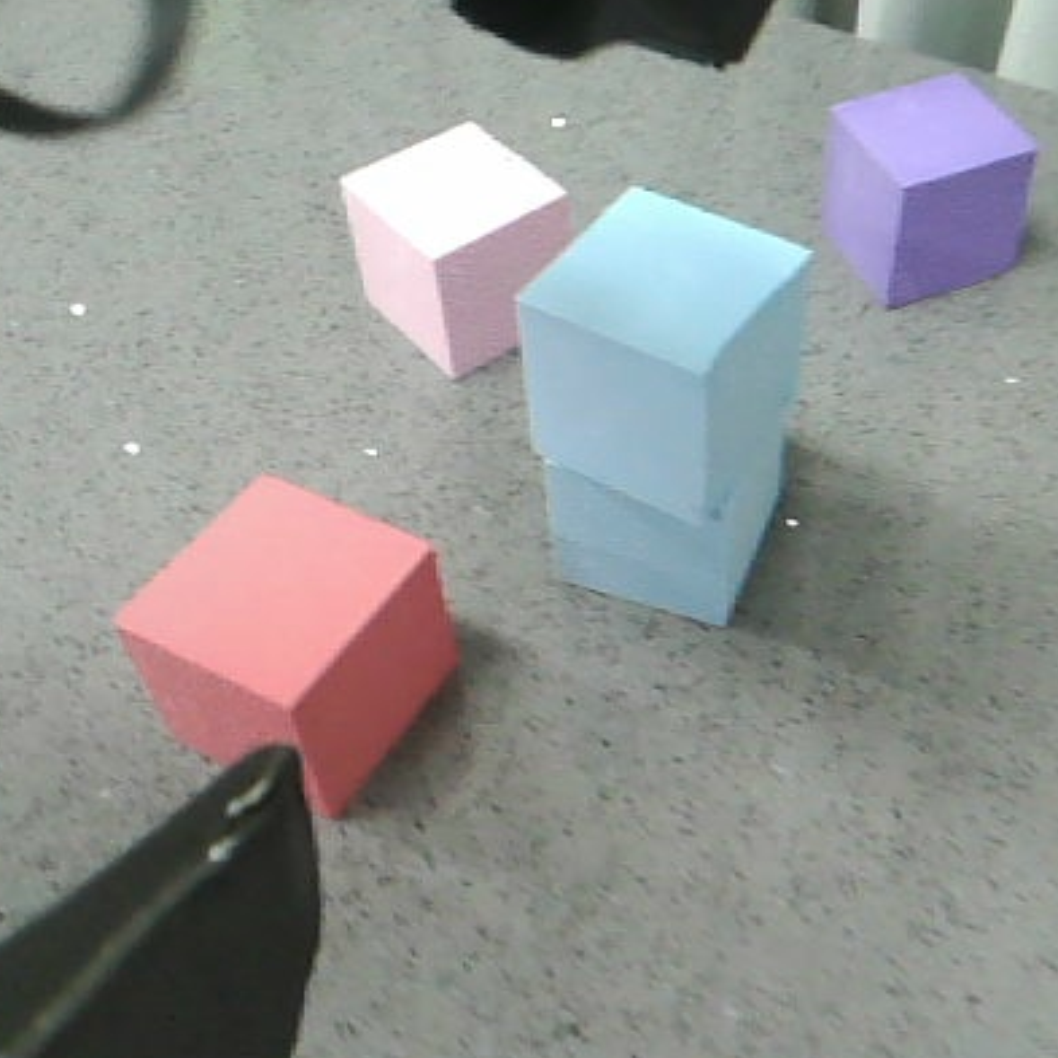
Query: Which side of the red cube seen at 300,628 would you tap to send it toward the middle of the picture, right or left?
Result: Left.
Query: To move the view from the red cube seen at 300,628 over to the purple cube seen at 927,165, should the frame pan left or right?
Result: Right.
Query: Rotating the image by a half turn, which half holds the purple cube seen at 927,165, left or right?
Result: Left.
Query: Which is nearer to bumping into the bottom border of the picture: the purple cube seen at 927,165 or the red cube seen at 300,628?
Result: The red cube.
